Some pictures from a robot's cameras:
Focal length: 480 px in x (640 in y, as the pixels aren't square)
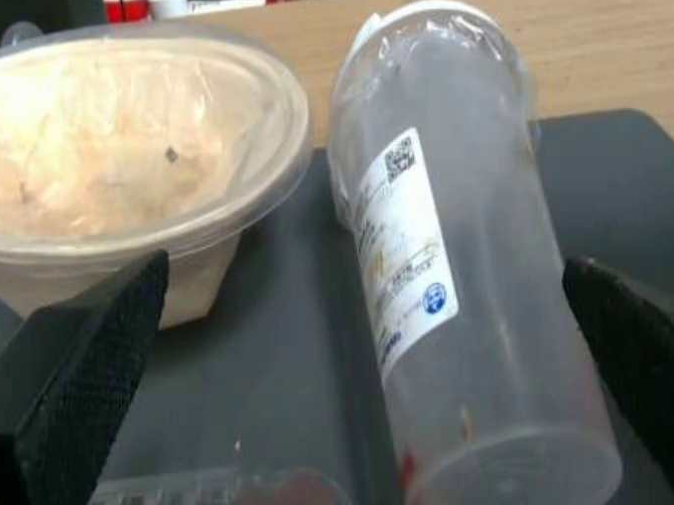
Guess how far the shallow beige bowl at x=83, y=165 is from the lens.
26.6 centimetres
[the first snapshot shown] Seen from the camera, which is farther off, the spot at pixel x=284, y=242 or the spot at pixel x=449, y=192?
The spot at pixel x=284, y=242
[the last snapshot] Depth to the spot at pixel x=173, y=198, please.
23.8 centimetres
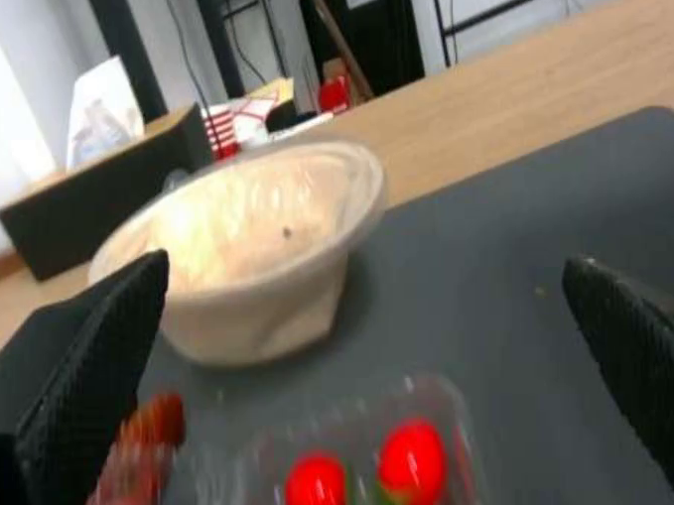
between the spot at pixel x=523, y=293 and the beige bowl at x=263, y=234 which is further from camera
The beige bowl at x=263, y=234
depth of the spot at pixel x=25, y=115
58.6 centimetres
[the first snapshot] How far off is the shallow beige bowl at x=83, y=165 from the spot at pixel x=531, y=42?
32.7 centimetres
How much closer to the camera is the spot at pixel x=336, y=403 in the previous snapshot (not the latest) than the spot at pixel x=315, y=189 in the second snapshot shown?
14.6 centimetres
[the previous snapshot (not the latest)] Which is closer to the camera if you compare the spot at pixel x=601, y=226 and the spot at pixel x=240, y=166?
The spot at pixel x=240, y=166
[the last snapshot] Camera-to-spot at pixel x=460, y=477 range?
19.6 centimetres
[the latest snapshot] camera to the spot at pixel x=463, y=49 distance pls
229.1 centimetres
